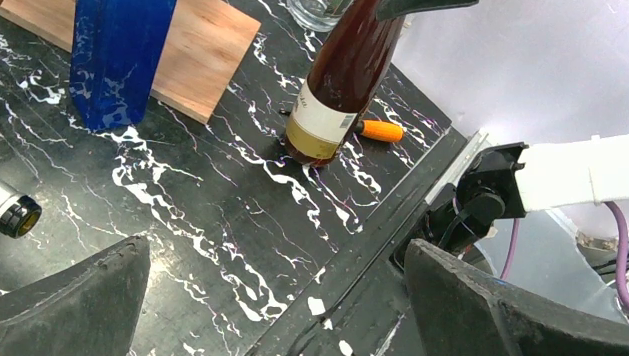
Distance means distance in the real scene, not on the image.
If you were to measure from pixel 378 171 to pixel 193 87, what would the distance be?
0.886ft

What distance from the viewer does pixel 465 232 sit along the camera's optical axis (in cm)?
52.2

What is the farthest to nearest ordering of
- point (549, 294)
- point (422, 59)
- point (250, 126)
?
1. point (422, 59)
2. point (549, 294)
3. point (250, 126)

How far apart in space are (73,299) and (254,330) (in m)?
0.325

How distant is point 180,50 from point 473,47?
0.474 meters

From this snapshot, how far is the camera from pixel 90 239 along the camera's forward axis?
365 millimetres

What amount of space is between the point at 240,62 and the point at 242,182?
19.6cm

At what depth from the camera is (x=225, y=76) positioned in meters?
0.540

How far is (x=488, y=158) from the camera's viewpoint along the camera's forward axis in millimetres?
503

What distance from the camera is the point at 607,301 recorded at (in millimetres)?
706

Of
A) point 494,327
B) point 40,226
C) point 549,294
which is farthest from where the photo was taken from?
point 549,294

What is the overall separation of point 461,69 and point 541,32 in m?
0.127

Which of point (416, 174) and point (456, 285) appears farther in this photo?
point (416, 174)

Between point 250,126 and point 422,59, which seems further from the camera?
point 422,59

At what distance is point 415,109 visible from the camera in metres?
0.741

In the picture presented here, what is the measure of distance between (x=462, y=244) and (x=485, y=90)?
13.05 inches

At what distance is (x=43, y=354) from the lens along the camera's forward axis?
0.080 meters

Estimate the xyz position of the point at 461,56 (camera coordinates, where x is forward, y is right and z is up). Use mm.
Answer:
(748, 244, 202)

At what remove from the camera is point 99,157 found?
411 mm

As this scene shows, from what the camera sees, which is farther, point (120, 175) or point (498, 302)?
point (120, 175)

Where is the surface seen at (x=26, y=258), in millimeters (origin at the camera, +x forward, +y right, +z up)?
(331, -235, -65)

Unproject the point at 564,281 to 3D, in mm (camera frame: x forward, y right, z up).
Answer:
(677, 380, -158)

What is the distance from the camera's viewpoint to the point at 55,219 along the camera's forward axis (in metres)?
0.359
